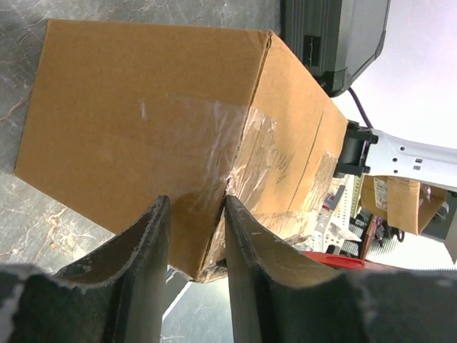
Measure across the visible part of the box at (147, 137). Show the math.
Physical span: about 23.7 cm
Edges: (28, 110), (330, 178)
Apparent span = sqrt((330 - 28)^2 + (178 - 110)^2) = 310 px
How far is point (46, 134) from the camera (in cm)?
21.3
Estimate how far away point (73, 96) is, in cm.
20.0
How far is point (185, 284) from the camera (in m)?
0.465
